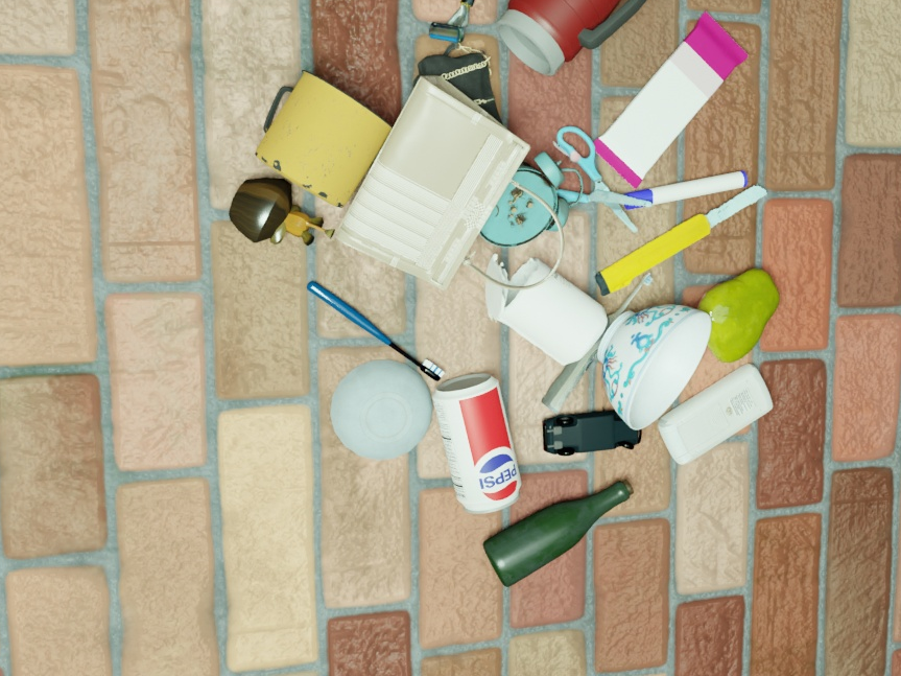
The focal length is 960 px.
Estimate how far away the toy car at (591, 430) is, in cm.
104.9
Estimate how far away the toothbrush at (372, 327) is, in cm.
98.3
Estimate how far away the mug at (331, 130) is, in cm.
91.0
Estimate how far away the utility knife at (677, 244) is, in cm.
106.0
